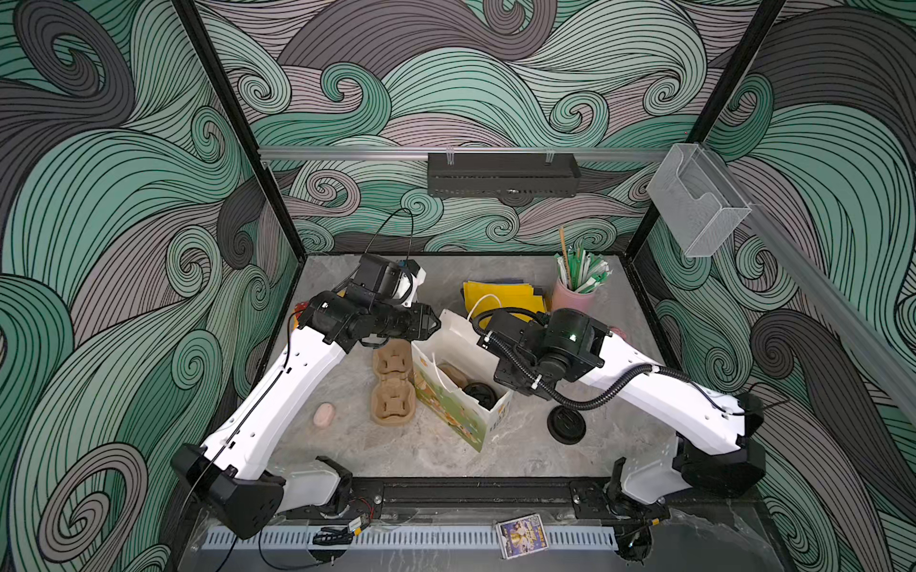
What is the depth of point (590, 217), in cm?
116.2
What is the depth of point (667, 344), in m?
1.056
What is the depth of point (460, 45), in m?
0.780
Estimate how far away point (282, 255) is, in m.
1.161
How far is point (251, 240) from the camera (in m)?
0.979
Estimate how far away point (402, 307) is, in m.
0.616
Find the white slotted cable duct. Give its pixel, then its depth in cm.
(431, 537), 71.1 cm
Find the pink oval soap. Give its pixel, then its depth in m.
(324, 414), 0.848 m
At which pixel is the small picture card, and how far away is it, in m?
(519, 536), 0.693 m
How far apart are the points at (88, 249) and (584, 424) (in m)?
1.018
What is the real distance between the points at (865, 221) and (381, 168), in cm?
102.6
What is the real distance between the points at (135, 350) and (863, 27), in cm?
136.0
